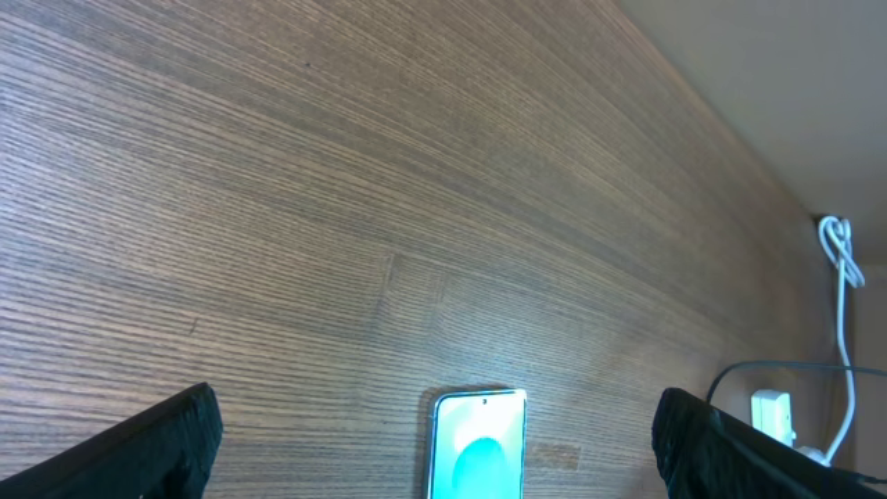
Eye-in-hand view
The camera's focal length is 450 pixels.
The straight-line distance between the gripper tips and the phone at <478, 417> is 18.0 centimetres.
